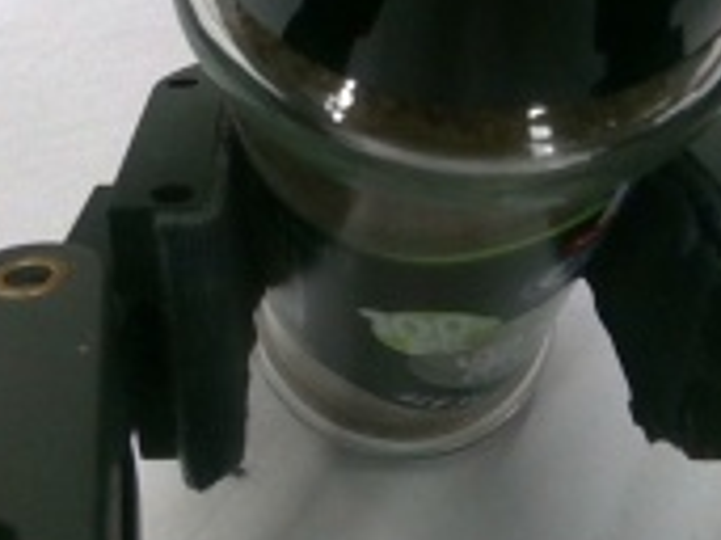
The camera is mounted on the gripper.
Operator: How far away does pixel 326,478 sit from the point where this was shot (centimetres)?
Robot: 12.4cm
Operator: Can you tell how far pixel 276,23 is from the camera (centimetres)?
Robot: 5.3cm
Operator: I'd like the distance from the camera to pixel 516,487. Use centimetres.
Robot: 12.4cm
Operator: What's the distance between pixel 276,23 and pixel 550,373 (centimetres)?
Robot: 8.9cm
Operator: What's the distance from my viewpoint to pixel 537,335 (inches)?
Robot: 3.7in
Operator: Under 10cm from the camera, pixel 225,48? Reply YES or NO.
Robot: YES
